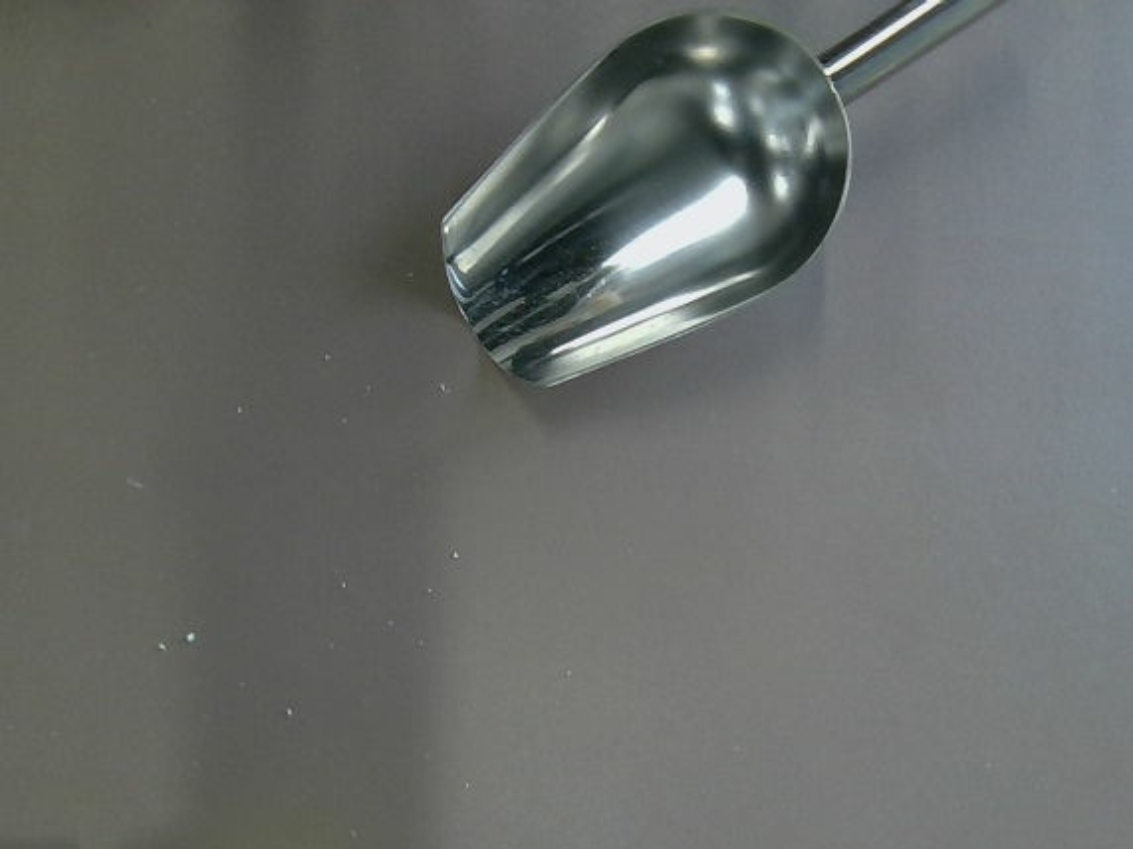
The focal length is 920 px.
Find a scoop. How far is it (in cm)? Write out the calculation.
Location: (655, 199)
Edges: (617, 46), (814, 253)
Size in pixels = sqrt((814 - 617)**2 + (253 - 46)**2) = 286 px
True size ~ 9.4 cm
Depth = focal length * true size / size in pixels = 920 * 9.4 / 286 = 30.2 cm
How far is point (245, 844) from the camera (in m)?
0.344
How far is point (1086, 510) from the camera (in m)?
0.353
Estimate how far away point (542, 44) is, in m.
0.341
